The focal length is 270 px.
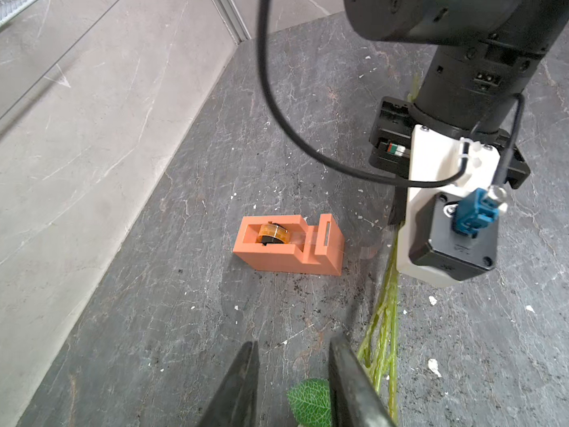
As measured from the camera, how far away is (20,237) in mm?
420

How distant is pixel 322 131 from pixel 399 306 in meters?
0.27

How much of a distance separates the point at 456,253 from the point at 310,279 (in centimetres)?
19.8

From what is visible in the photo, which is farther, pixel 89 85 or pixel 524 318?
pixel 89 85

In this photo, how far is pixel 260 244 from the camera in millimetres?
299

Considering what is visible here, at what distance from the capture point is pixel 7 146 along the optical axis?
1.323 feet

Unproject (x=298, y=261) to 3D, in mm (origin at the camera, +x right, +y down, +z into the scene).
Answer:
(16, 47, 293)

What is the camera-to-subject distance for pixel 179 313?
0.38m

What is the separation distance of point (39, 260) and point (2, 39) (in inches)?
11.99

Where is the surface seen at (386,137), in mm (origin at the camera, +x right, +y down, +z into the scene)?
(73, -50, 188)

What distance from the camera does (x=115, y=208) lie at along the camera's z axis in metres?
0.53

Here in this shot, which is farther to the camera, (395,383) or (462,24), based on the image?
(395,383)

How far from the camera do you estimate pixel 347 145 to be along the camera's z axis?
1.287 feet

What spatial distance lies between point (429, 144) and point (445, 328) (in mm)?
160

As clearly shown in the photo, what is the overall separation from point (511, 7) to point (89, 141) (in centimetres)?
58.1

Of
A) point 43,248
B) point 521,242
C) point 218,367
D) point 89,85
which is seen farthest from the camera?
point 89,85

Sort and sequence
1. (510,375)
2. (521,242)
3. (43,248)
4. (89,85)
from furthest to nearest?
1. (89,85)
2. (43,248)
3. (521,242)
4. (510,375)

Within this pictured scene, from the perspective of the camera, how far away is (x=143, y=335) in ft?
1.26

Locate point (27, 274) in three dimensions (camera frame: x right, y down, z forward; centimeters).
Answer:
(-39.1, 8.6, 42.9)

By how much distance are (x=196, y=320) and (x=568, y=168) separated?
0.44 m

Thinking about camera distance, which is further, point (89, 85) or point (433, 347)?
point (89, 85)

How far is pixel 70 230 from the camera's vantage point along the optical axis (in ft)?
1.55

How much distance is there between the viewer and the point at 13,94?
0.41m
